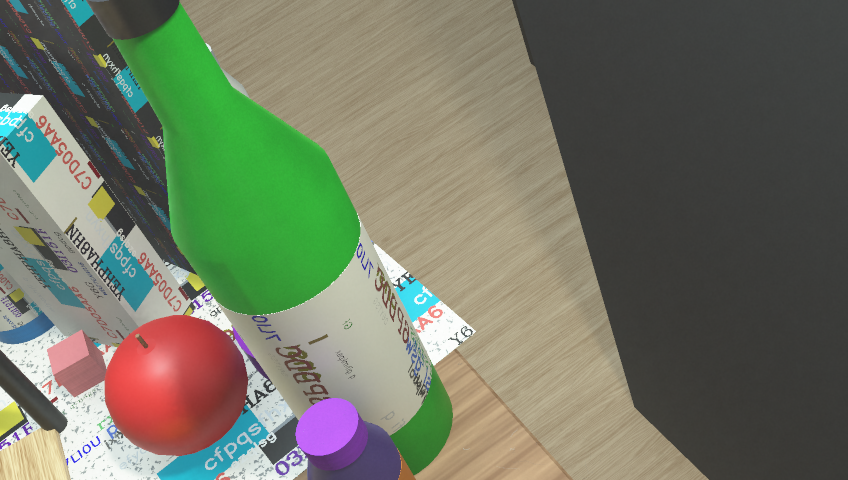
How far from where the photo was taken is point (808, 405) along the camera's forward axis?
41.70 inches

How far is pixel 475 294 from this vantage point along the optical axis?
1.872 meters

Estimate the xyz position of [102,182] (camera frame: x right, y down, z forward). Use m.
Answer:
(-0.187, -0.033, 0.621)

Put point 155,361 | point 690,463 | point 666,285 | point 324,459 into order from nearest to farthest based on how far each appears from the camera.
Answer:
point 324,459, point 155,361, point 666,285, point 690,463

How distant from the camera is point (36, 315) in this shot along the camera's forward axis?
0.724 metres

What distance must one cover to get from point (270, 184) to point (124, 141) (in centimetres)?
21.9

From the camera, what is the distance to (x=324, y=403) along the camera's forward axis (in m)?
0.487

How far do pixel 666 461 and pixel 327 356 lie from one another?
1159 mm

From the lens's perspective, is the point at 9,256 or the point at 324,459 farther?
the point at 9,256

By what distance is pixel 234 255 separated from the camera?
43.8cm

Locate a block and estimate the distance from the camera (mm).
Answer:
(77, 363), 668 mm

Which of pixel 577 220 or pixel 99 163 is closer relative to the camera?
pixel 99 163

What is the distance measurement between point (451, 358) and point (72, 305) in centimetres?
24.9

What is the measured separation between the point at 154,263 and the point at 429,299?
174mm

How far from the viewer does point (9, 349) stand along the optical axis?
2.407 feet

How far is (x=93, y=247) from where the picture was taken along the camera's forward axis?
0.620m

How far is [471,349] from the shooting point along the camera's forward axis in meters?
1.792

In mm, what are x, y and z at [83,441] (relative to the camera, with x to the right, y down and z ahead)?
(-209, 124, 655)
